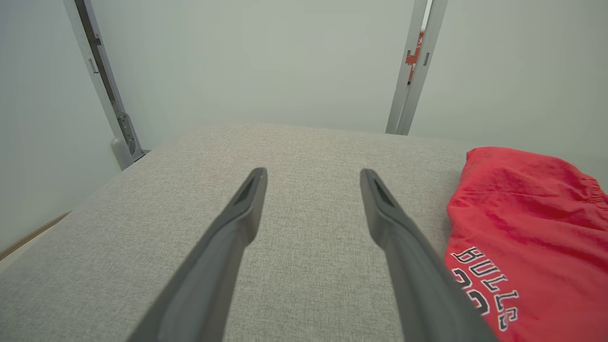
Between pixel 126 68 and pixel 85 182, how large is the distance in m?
0.428

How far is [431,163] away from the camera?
0.365 m

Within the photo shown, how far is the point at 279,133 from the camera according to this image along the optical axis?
458mm

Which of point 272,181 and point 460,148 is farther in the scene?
point 460,148

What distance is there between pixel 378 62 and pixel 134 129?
0.949 meters

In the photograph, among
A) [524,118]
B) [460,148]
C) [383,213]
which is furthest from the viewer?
[524,118]

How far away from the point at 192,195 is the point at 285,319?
0.622 ft

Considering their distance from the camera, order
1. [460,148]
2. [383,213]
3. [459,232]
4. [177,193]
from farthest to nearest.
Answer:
[460,148]
[177,193]
[459,232]
[383,213]

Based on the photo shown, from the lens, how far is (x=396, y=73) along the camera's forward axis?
684 mm

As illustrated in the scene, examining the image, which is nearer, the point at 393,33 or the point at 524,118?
the point at 393,33

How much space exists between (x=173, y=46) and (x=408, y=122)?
31.46 inches

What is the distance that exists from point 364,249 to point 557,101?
867 millimetres

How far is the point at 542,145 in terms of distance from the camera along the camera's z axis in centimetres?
73.0

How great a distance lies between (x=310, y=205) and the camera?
0.908 feet

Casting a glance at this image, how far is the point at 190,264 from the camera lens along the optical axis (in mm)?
61

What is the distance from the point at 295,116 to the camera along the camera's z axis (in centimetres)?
79.6

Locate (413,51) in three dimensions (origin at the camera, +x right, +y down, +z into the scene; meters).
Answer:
(0.309, -0.319, 0.648)

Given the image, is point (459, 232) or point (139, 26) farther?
point (139, 26)

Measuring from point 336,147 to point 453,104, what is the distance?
20.82 inches

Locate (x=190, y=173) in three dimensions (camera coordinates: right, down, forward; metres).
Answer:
(-0.165, 0.014, 0.334)

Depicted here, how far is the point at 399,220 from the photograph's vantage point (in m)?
0.078

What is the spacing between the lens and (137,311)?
18.0 cm

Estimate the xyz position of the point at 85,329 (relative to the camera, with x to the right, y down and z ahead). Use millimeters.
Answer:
(-169, 129, 165)
